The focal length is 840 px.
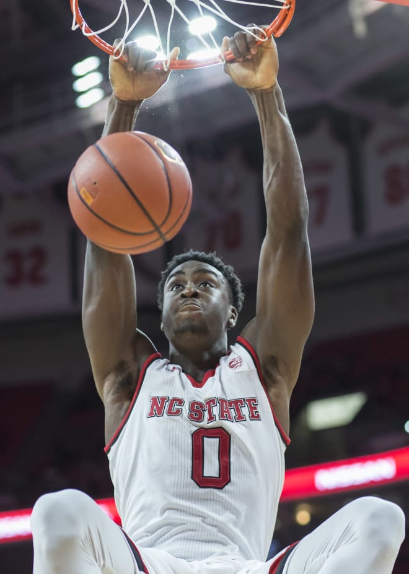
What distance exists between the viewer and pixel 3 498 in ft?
34.3

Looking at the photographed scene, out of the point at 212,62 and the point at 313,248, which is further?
the point at 313,248

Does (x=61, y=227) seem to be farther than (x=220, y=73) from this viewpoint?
Yes

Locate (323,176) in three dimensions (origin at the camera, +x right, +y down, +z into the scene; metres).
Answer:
(1.55, -1.44, 10.93)

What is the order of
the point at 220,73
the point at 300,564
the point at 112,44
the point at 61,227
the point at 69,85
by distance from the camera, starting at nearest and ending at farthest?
the point at 300,564 < the point at 112,44 < the point at 220,73 < the point at 69,85 < the point at 61,227

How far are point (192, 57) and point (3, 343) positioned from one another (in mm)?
9546

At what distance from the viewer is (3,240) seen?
1162 cm

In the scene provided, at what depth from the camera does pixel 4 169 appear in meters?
11.2

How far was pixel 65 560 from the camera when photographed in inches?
86.8

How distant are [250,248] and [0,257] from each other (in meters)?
3.41

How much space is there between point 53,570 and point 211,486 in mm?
847

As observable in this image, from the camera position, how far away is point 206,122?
33.9 feet

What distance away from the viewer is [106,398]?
3.32m

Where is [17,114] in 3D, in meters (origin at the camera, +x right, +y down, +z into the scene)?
(-2.47, -2.29, 11.10)

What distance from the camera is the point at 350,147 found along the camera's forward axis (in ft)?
36.2

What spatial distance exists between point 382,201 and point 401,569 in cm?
442

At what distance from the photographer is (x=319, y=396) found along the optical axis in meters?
11.1

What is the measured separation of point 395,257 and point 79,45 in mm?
7137

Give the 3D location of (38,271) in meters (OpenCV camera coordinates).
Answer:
(-2.30, -0.21, 11.64)

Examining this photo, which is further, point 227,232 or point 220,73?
point 227,232

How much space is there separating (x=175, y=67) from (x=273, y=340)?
1.34 meters

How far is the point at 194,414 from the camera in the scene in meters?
3.10

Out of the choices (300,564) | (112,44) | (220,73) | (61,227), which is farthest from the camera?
(61,227)
